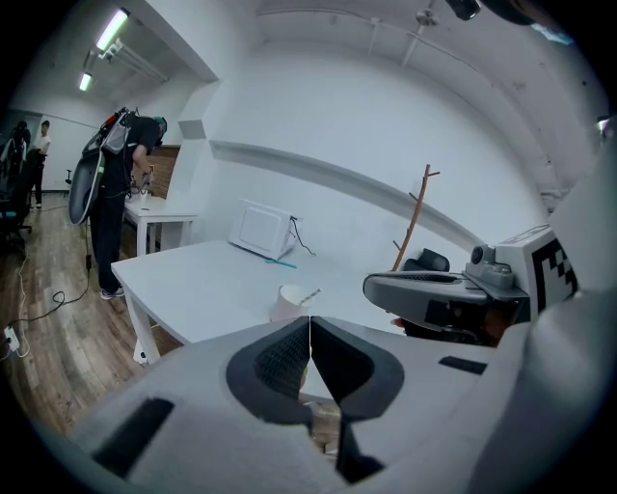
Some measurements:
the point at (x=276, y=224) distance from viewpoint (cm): 67.5
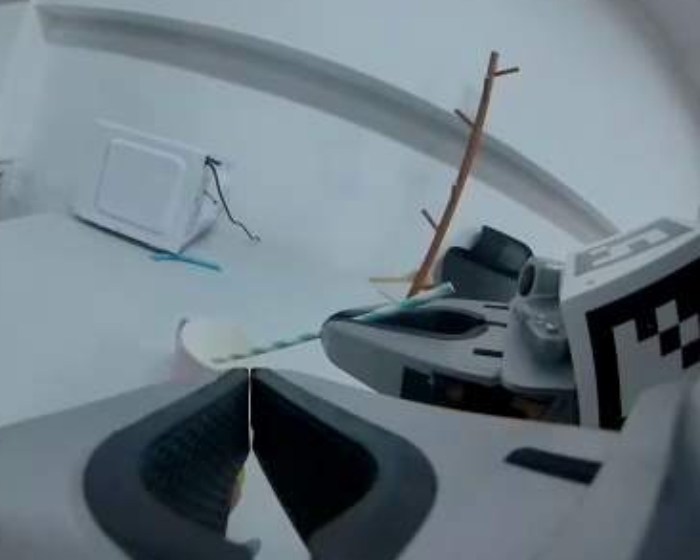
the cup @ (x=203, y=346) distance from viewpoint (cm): 25.7
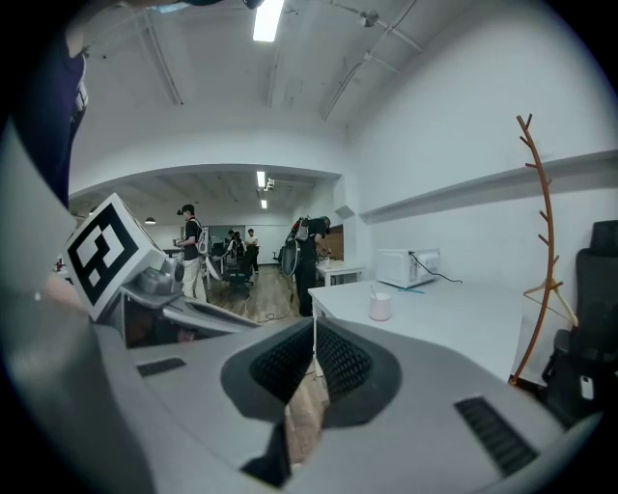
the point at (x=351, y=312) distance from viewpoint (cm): 60.3
